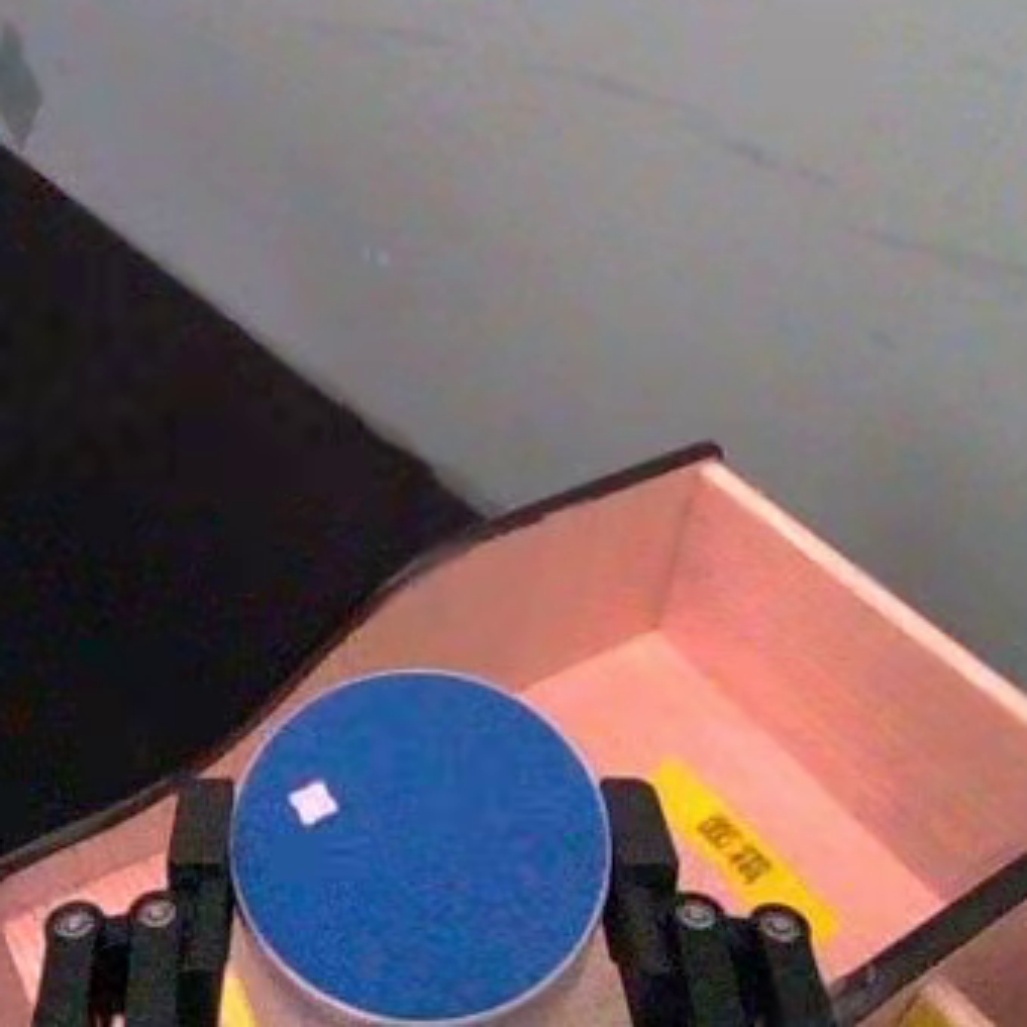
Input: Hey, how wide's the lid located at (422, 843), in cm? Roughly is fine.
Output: 5 cm
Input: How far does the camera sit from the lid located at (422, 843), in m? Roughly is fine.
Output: 0.15 m
